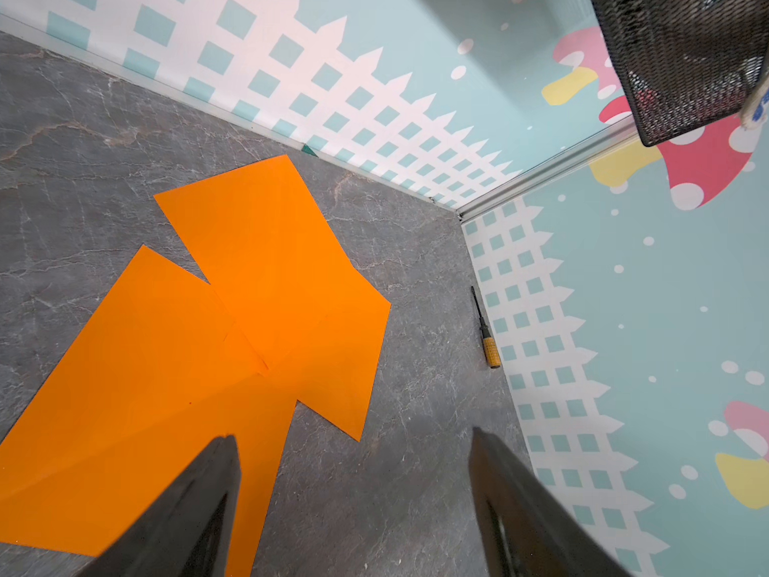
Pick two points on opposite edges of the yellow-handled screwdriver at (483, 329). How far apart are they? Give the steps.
Actual size ≈ 15.9 cm
Endpoints: (470, 288), (495, 367)
Size in pixels = √((495 - 470)² + (367 - 288)²) = 83 px
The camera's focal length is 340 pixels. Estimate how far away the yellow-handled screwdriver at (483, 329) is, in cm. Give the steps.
Depth = focal length · actual size / size in pixels = 340 · 15.9 / 83 = 65.1 cm
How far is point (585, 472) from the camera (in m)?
0.65
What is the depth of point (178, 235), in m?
0.32
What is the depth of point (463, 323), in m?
0.65
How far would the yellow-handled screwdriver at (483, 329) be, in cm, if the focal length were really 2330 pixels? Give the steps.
Depth = focal length · actual size / size in pixels = 2330 · 15.9 / 83 = 446.3 cm
